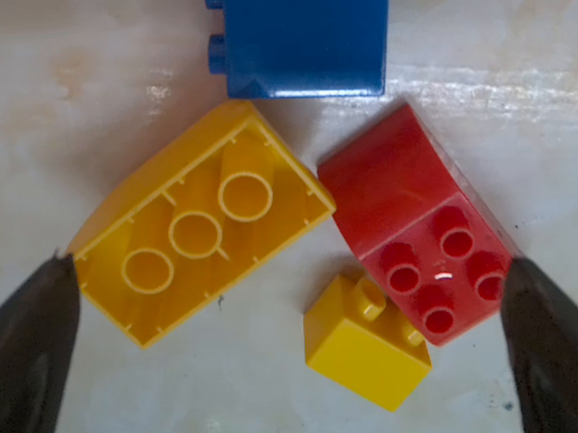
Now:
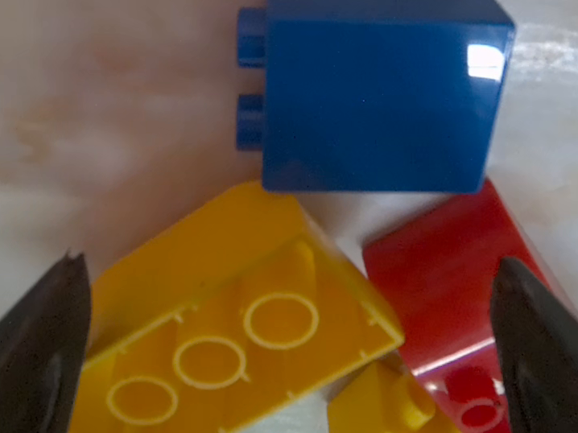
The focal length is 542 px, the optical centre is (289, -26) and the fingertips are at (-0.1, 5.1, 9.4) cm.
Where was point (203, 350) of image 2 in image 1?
[190, 224]
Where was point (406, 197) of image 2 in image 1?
[344, 118]
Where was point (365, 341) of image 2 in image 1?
[308, 211]
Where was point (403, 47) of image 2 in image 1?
out of view
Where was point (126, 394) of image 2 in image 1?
[135, 265]
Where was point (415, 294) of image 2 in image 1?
[361, 199]
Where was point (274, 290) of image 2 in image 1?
[238, 169]
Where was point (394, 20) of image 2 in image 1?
out of view
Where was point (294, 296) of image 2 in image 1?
[252, 174]
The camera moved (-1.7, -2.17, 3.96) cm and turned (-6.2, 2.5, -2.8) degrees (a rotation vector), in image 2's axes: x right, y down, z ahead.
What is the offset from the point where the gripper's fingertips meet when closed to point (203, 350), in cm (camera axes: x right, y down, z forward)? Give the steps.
Same point in image 1: (190, 224)
Lens distortion: small
Corrected for the turn = (190, 224) rotated by (6.2, -2.5, 2.8) degrees = (160, 152)
Disparity in y = 152 - 350 = -198 px
Pixels from centre = 152 - (-26) = 178 px
Depth = (focal length × move down - pixels from centre × move ahead) / disparity = (542 × (-2.17) - 178 × 3.96) / (-198) = (-1176.14 - 704.88) / (-198) = -1881.02 / (-198) = 9.5 cm
Right of the camera ≈ -1.5 cm
Down from the camera ≈ 6.2 cm
From the fingertips = (right, down, depth) - fingertips = (-1.5, 6.2, 9.5) - (-0.1, 5.1, 9.4) = (-1.4, 1.1, 0.1) cm
Between the fingers? maybe
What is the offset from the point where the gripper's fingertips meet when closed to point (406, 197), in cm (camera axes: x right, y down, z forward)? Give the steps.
Same point in image 1: (344, 118)
Lens distortion: small
Corrected for the turn = (344, 118) rotated by (6.2, -2.5, 2.8) degrees = (314, 58)
Disparity in y = 58 - 197 = -139 px
Pixels from centre = 58 - (-26) = 84 px
Depth = (focal length × move down - pixels from centre × move ahead) / disparity = (542 × (-2.17) - 84 × 3.96) / (-139) = (-1176.14 - 332.64) / (-139) = -1508.78 / (-139) = 10.9 cm
Right of the camera ≈ 2.4 cm
Down from the camera ≈ 4.2 cm
From the fingertips = (right, down, depth) - fingertips = (2.4, 4.2, 10.9) - (-0.1, 5.1, 9.4) = (2.5, -0.9, 1.5) cm
Between the fingers? no
